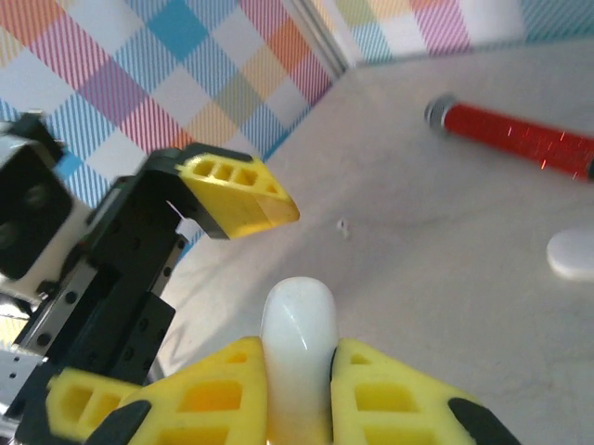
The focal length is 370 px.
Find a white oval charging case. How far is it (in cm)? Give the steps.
Location: (297, 324)
Opposite edges: (265, 360), (331, 360)
Apparent size = 331 − 265 = 66 px
Physical size ≈ 1.4 cm
Depth = focal length × physical size / apparent size = 370 × 1.4 / 66 = 7.8 cm
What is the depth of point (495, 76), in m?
0.522
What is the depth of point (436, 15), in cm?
61.2
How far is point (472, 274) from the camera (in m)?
0.359
